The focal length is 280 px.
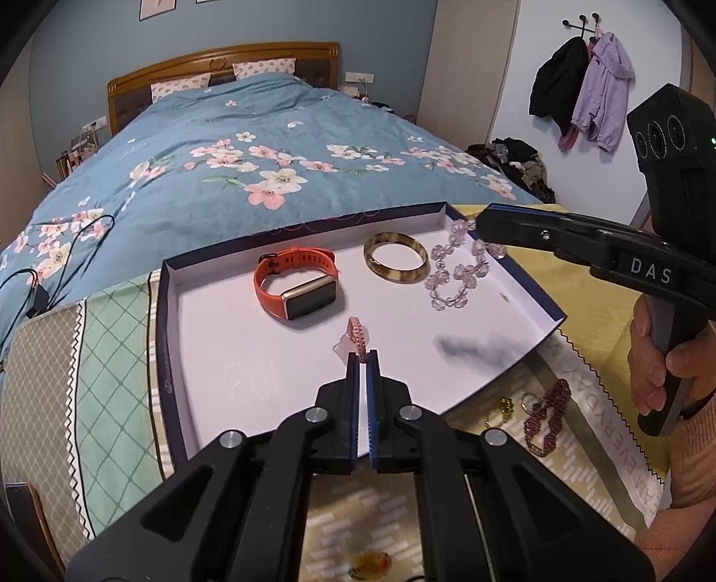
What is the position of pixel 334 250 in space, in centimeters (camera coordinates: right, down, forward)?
(-2.5, -3.6, 25.9)

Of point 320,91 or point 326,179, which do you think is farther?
point 320,91

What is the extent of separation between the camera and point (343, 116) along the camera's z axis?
1.058 meters

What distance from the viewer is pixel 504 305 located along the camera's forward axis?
238 millimetres

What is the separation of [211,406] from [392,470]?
13.2 cm

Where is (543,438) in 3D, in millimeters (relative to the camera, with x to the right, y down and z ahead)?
(135, 111, 149)

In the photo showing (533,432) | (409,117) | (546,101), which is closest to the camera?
(533,432)

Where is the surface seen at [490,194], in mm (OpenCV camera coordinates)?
(333, -241, 623)

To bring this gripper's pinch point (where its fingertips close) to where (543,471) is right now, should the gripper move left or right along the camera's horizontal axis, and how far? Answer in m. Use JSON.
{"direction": "right", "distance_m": 0.046}

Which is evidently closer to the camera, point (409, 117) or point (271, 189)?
point (271, 189)

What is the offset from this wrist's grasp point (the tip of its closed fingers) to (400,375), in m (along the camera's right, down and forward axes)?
(0.028, 0.024, 0.050)

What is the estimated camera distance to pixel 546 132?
121.8cm

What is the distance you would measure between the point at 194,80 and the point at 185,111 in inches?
18.78

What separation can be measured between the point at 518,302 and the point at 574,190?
5.161 ft

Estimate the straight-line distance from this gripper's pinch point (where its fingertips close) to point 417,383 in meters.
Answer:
0.067

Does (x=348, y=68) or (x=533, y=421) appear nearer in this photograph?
(x=533, y=421)

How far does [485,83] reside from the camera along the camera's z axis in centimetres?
145.9

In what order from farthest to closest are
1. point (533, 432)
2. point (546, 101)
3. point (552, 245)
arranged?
point (546, 101)
point (533, 432)
point (552, 245)

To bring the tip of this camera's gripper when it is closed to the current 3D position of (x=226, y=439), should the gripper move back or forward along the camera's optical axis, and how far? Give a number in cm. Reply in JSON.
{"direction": "back", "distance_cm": 6.7}

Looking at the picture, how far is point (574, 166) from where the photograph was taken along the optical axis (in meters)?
1.131

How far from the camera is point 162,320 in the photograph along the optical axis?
0.156 metres

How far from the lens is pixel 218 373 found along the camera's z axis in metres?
0.162

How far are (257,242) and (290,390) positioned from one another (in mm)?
128

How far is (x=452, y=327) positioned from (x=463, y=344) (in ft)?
0.055

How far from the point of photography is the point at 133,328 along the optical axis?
17.0 centimetres

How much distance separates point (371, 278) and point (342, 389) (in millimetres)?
153

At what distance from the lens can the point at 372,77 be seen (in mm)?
1855
